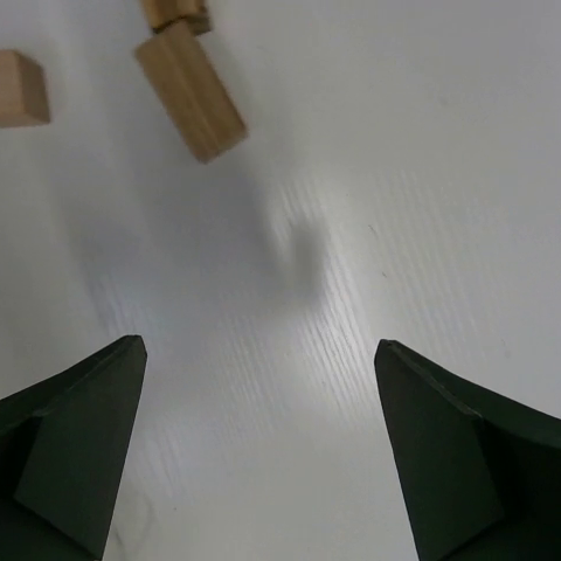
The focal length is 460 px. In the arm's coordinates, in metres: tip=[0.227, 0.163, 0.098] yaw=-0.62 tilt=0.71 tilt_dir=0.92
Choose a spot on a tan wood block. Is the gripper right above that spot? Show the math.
Tan wood block: pixel (174, 61)
Spot straight below the gripper: (253, 294)
Offset right in the picture ~ -0.037 m
Offset up in the picture ~ 0.117 m
Picture right, in the arm's axes = (cos(yaw), sin(yaw)) = (cos(-0.62), sin(-0.62)) = (0.814, -0.581)
Picture up, in the arm's axes = (-sin(yaw), cos(yaw)) = (0.581, 0.814)
Move = offset right * picture right + offset up * picture up = -0.037 * (0.814, -0.581) + 0.117 * (0.581, 0.814) = (0.038, 0.117) m
Target = tip + move = (0.227, 0.163) + (0.038, 0.117) = (0.265, 0.280) m
Length of the move = sqrt(0.038**2 + 0.117**2) = 0.123 m
Lined up (within 0.02 m)? 0.123 >= 0.02, so no
